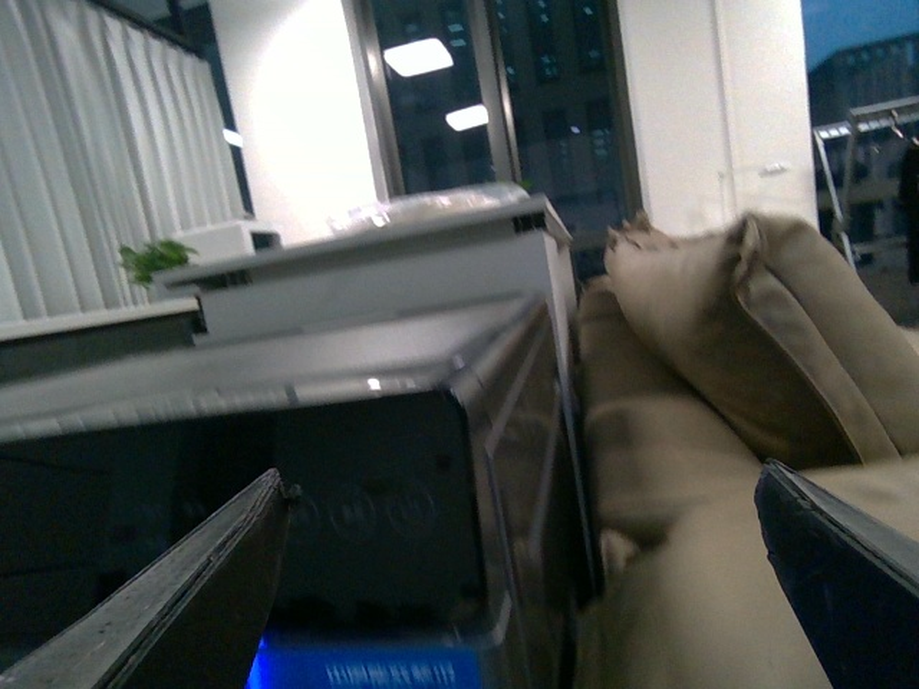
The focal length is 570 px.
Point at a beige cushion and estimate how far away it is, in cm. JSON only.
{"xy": [745, 330], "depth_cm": 49.2}
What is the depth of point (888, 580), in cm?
7.2
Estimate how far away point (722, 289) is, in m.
0.503
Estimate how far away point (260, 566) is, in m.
0.087
